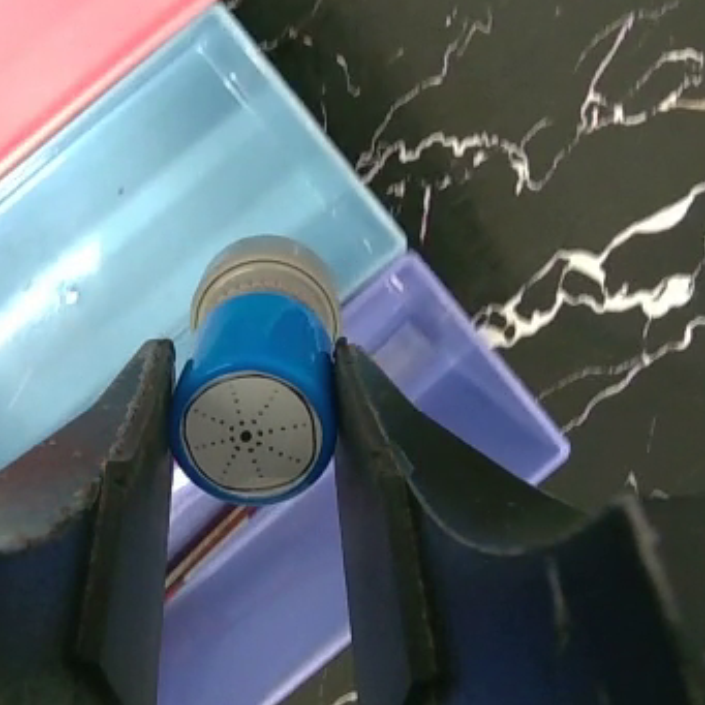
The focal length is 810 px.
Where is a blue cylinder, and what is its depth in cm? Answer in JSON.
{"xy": [253, 431], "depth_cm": 12.6}
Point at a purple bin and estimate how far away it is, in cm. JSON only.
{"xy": [259, 617], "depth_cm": 24.5}
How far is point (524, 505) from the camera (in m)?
0.075
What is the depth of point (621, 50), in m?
0.271
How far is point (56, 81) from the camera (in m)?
0.242
